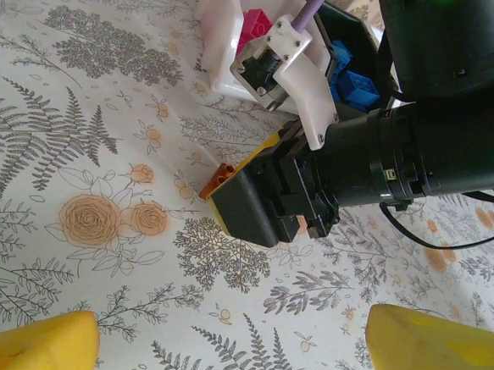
Query: Gripper aimed at the pink lego, within 1.9 in? Write 1 for yes and 0 for no.
Result: 0
Query: Would the gripper still be short of the pink lego after advancing 20 in in the direction it points? Write 1 for yes and 0 for no.
Result: 0
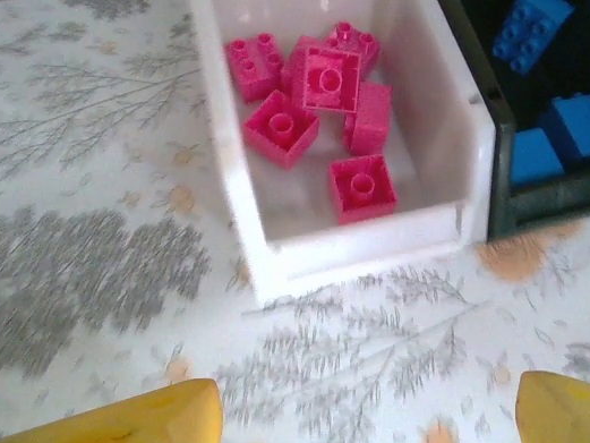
Query: Would the gripper still be short of the pink lego near [280, 130] after advancing 5 in in the direction it points? Write 1 for yes and 0 for no.
Result: 1
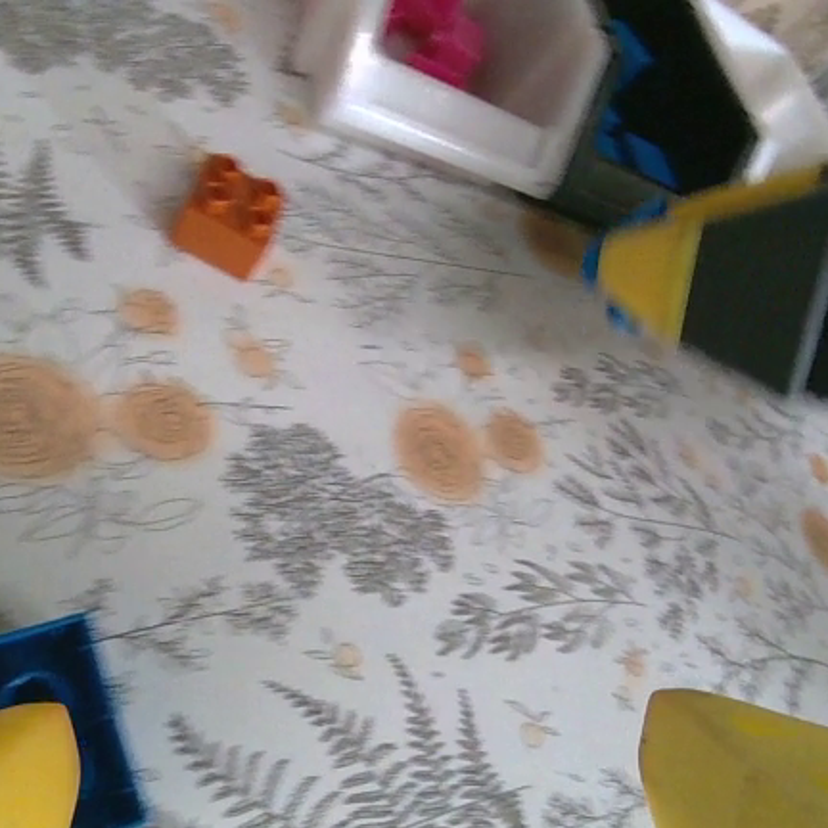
Query: Would the gripper still be short of the glossy two-stud blue brick near [45, 662] after advancing 6 in in the direction it points? Write 1 for yes and 0 for no.
Result: 0
